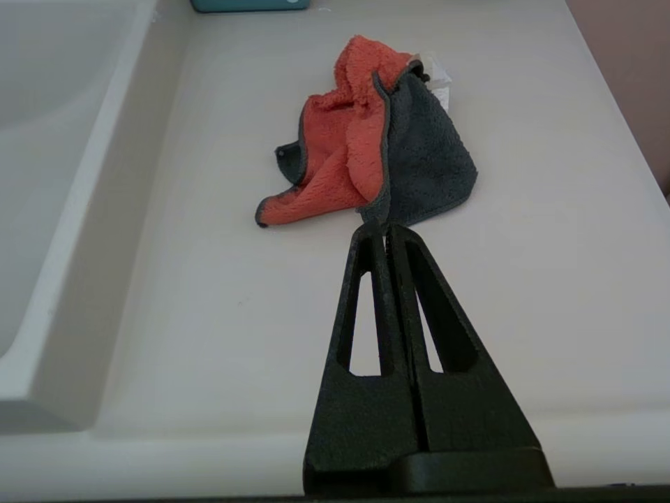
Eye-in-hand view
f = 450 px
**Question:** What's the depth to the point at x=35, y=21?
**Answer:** approx. 390 millimetres

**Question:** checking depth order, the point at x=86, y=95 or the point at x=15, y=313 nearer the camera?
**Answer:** the point at x=15, y=313

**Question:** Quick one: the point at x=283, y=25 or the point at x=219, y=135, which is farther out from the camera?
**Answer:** the point at x=283, y=25

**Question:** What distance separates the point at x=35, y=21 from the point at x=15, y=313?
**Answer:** approx. 246 millimetres

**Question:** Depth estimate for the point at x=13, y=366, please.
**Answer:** approx. 224 millimetres

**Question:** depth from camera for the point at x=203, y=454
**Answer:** approx. 241 millimetres

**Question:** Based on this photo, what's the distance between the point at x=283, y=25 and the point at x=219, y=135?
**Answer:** approx. 148 millimetres

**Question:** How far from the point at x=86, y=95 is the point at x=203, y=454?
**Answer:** approx. 354 millimetres

